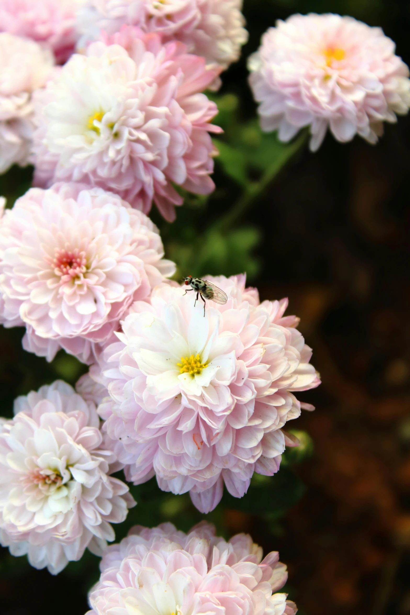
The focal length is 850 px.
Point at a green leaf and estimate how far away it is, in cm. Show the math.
Location: (216, 253)
Edge pixels: (169, 257), (259, 241)
Apparent span = √((259 - 169)² + (257 - 241)²) = 91 px
Actual span ≈ 2.2 cm
Depth = focal length × actual span / apparent span = 850 × 2.2 / 91 = 20.5 cm
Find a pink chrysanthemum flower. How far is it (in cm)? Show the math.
Location: (204, 390)
Edge pixels: (141, 482), (257, 297)
Apparent span = √((257 - 141)² + (482 - 297)²) = 218 px
Actual span ≈ 3.5 cm
Depth = focal length × actual span / apparent span = 850 × 3.5 / 218 = 13.6 cm
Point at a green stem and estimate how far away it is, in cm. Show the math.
Location: (259, 186)
Edge pixels: (219, 229), (306, 132)
Apparent span = √((306 - 219)² + (229 - 132)²) = 130 px
Actual span ≈ 3.2 cm
Depth = focal length × actual span / apparent span = 850 × 3.2 / 130 = 20.9 cm
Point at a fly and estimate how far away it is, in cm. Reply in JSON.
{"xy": [205, 291], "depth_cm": 14.0}
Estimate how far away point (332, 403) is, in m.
0.231
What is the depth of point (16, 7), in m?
0.178
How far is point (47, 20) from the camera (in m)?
0.178
